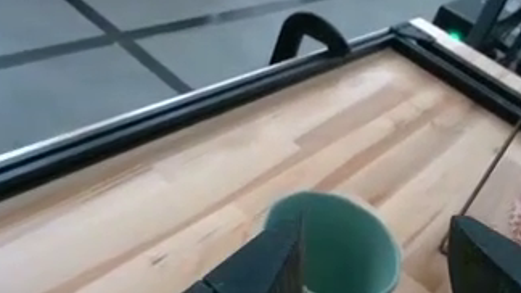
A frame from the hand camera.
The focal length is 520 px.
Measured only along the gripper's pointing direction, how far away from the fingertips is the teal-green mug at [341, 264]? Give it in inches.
8.7 in
